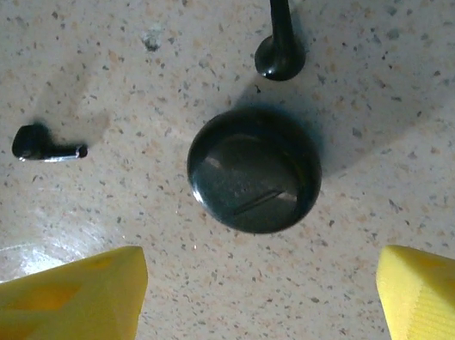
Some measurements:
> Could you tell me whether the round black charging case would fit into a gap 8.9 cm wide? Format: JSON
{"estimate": true}
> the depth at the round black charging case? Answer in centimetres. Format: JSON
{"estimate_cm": 11.6}
